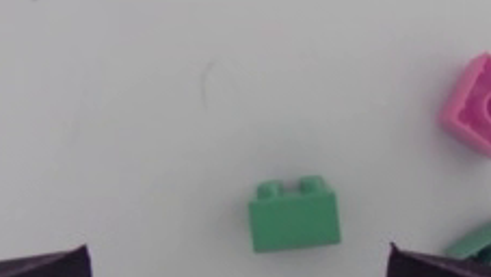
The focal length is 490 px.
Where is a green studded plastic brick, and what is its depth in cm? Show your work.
Position in the image: (293, 215)
Edges: (249, 219), (337, 209)
Apparent size = sqrt((337 - 249)**2 + (219 - 209)**2) = 89 px
Physical size ~ 3.1 cm
Depth = focal length * physical size / apparent size = 490 * 3.1 / 89 = 17.1 cm
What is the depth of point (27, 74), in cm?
21.5
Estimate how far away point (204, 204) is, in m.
0.204
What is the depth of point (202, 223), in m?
0.204
